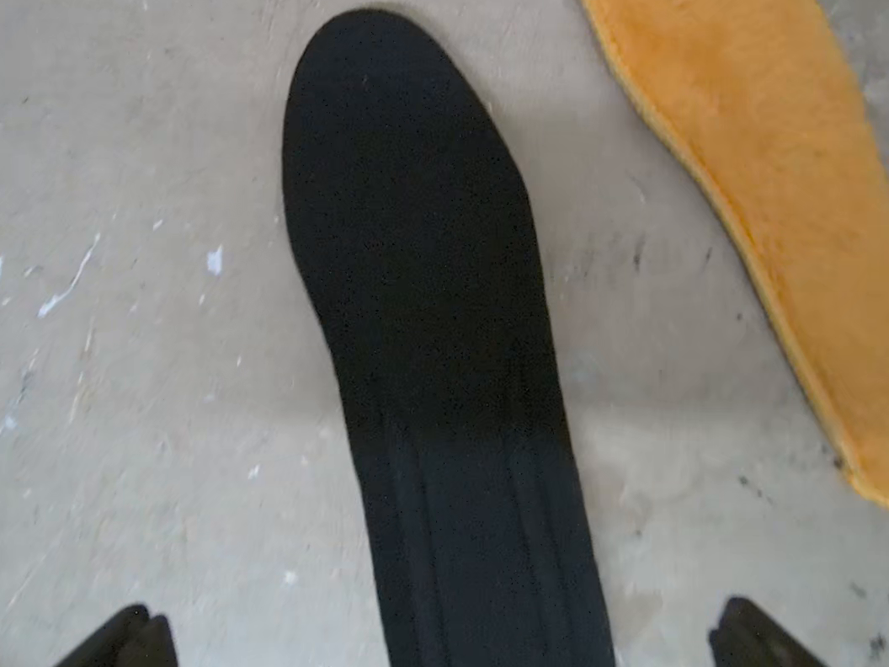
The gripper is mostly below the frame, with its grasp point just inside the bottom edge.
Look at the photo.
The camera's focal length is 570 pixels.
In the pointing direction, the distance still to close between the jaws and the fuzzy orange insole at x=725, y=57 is 15.3 centimetres.
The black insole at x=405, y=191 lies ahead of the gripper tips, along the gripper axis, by 12.2 centimetres.
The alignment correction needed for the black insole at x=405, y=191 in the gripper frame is 1.1 centimetres to the left and 3.7 centimetres up.
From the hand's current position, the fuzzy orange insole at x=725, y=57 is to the right.
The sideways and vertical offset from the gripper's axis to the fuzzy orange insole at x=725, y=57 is 10.1 centimetres to the right and 7.4 centimetres up.
